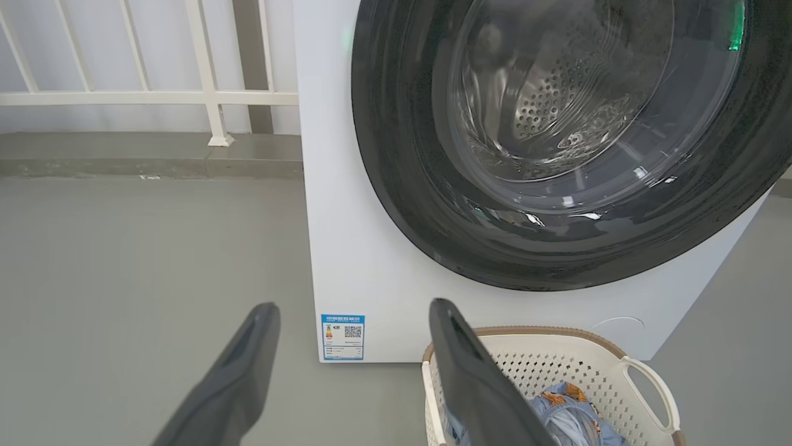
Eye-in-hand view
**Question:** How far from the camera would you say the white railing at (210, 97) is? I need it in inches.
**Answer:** 40.3

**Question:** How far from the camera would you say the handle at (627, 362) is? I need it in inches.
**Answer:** 19.0

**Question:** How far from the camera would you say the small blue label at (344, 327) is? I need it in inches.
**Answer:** 21.6

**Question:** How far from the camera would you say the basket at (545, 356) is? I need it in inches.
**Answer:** 21.4

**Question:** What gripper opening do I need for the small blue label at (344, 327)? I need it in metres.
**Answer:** 0.062

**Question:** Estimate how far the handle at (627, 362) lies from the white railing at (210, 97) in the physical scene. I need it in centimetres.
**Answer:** 108.3

